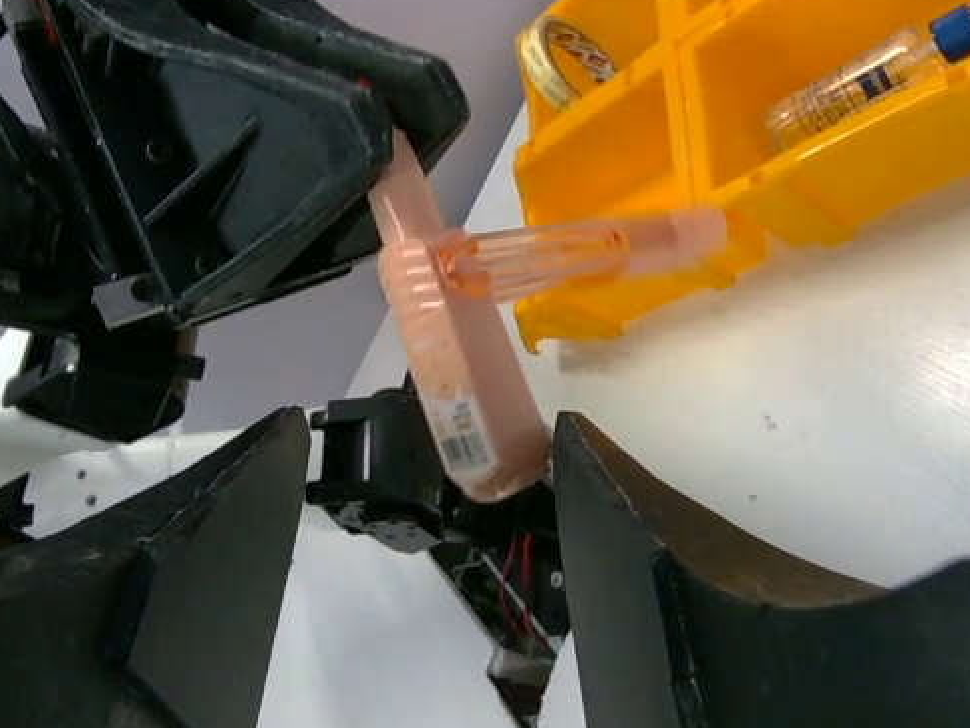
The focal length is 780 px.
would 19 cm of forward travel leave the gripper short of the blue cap yes
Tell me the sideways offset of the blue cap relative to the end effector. right by 23.8 cm
